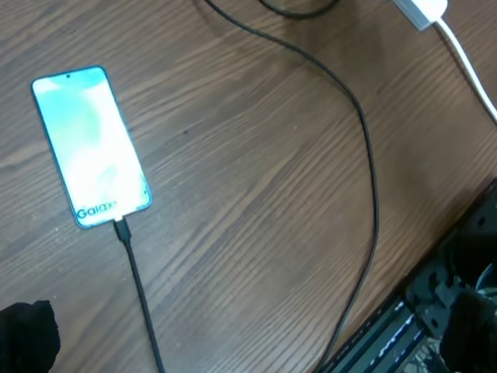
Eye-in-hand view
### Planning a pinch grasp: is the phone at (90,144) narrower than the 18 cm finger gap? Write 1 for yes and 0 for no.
1

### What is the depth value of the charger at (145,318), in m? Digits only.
0.389

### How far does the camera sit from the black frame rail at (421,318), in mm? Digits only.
457

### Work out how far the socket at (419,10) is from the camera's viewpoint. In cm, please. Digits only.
56.5

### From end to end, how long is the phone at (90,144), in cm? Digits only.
16.0

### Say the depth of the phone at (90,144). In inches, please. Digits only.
15.8

